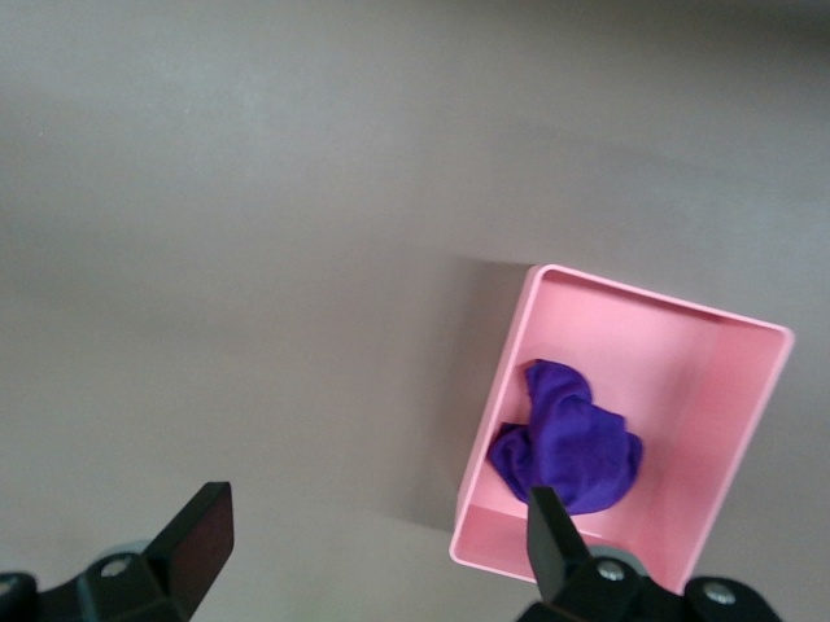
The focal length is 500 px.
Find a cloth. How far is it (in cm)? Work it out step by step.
Position in the image: (575, 447)
Endpoints: (528, 425), (636, 475)
Size in pixels = √((636 − 528)² + (475 − 425)²) = 119 px
Actual size ≈ 13.9 cm
Distance = focal length × actual size ÷ size in pixels = 500 × 13.9 ÷ 119 = 58.4 cm
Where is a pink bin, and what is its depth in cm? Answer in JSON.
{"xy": [687, 369], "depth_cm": 56.8}
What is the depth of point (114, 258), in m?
0.58
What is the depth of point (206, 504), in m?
0.13
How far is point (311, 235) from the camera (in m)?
0.56
